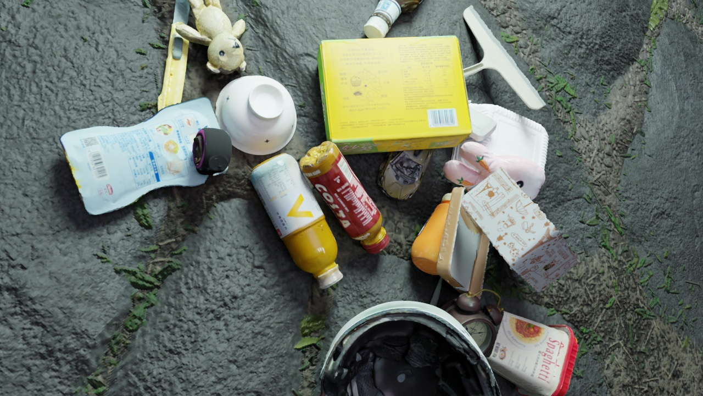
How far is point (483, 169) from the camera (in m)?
0.784
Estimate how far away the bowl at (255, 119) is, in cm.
69.9
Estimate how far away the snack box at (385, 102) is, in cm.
75.0
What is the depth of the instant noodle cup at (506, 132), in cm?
86.6
